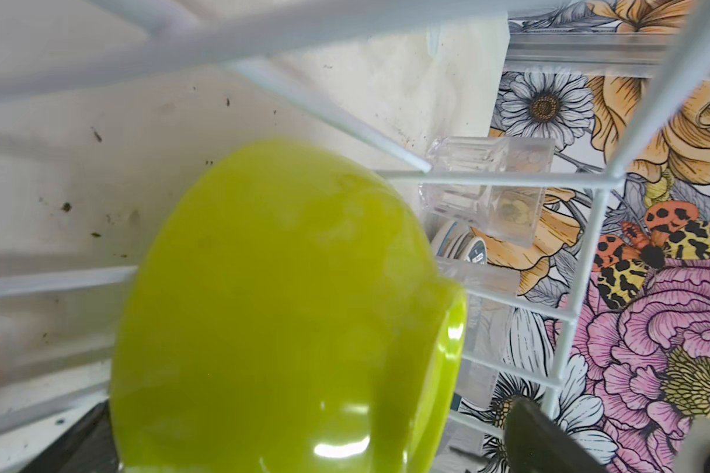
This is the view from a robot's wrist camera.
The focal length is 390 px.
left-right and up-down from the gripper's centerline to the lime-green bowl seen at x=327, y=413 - Right: 0.1 inches / up: 0.6 inches
